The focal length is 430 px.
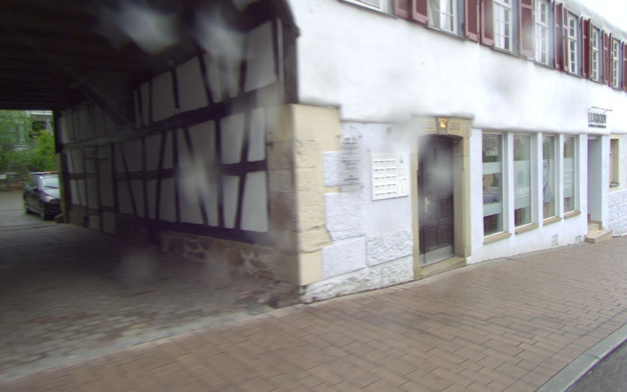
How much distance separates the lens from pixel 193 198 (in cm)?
733

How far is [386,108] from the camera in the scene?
19.8ft

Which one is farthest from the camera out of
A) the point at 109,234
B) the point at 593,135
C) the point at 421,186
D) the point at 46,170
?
the point at 46,170

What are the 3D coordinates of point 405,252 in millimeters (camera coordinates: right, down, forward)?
(1391, 823, 6451)

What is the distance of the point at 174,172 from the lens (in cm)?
790

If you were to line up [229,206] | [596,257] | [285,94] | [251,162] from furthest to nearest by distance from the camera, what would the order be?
[596,257], [229,206], [251,162], [285,94]

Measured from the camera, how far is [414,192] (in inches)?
259

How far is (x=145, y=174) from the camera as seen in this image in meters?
8.95

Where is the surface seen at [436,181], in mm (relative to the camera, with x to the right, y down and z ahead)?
(2139, -248, 7422)

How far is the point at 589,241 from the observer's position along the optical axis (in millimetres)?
11627

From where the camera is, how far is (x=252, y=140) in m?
5.92

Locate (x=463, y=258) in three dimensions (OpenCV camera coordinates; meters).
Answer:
(2.65, 1.06, 7.56)

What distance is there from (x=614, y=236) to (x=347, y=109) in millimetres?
11536

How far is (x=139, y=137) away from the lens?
9066 mm

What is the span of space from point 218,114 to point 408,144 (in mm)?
2950

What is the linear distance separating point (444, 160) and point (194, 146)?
4.50 meters

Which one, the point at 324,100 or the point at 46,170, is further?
the point at 46,170

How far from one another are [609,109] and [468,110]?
8.29 m

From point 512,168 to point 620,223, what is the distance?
8.08 meters

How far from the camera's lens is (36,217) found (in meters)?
15.4

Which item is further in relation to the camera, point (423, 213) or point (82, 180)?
point (82, 180)

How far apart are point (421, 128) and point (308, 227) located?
2.67 m

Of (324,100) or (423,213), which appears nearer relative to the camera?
(324,100)
